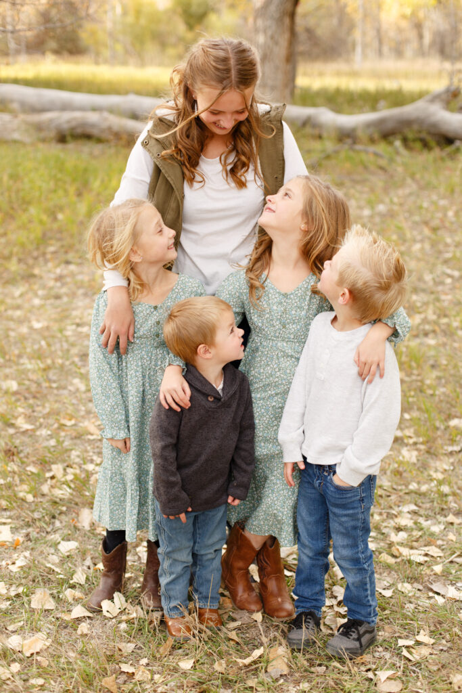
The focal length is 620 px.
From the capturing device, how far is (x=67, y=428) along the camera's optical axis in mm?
4246

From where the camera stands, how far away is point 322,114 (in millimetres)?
9078

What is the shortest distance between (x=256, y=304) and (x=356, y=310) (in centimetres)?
43

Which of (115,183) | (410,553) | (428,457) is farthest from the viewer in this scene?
(115,183)

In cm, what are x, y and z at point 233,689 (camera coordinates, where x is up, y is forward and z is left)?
(-128, 233, -1)

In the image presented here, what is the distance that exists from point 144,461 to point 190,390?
47cm

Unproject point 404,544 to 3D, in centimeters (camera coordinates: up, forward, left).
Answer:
(-103, 325, -90)

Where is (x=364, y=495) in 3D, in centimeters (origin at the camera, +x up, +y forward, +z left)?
(-56, 233, -50)

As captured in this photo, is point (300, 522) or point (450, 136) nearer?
point (300, 522)

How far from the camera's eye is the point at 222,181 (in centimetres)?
261

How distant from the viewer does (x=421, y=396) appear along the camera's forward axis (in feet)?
14.7

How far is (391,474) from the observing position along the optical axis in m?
3.82

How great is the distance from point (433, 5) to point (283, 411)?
1081 cm

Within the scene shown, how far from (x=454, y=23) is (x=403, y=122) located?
65.4 inches

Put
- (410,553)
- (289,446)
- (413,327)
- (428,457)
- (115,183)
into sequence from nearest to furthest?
(289,446) < (410,553) < (428,457) < (413,327) < (115,183)

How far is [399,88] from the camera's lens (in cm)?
1141

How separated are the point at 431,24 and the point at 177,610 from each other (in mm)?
41220

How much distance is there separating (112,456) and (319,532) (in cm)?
91

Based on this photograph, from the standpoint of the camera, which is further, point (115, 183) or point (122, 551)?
point (115, 183)

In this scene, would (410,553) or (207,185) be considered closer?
(207,185)

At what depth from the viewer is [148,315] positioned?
247 centimetres

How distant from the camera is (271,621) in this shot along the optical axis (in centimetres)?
273

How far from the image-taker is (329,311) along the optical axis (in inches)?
96.8
